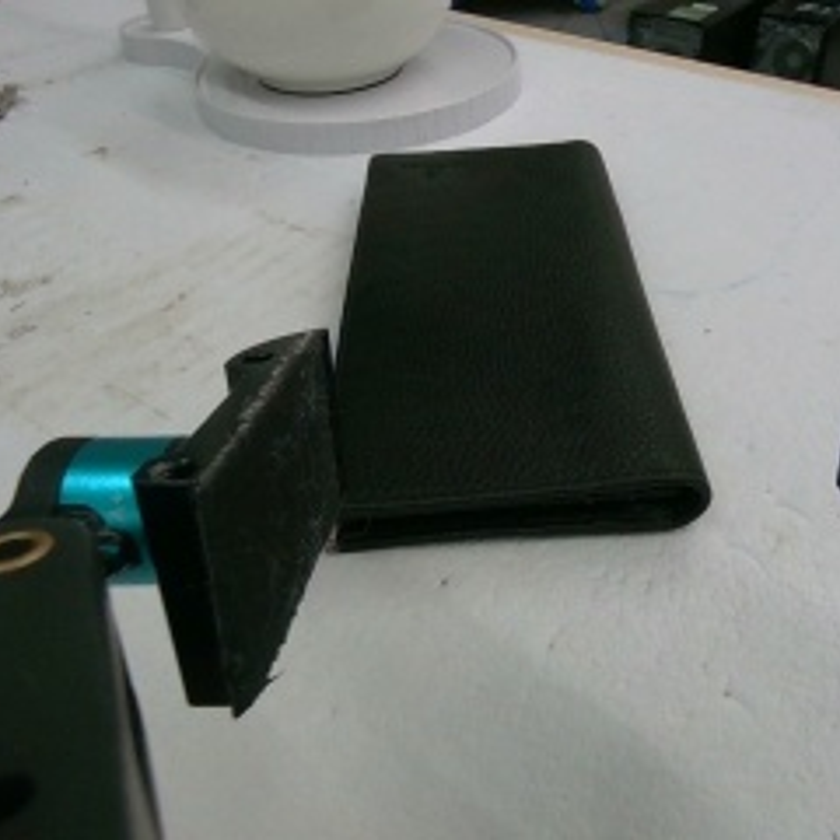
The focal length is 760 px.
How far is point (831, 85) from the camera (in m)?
1.644
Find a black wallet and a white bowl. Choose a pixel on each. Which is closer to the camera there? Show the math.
Black wallet: at (512, 432), depth ≈ 18.9 cm
White bowl: at (316, 43), depth ≈ 33.2 cm
Comparison: 18.9 < 33.2
Closer to the camera: black wallet
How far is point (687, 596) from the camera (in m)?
0.173
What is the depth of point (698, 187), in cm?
31.5
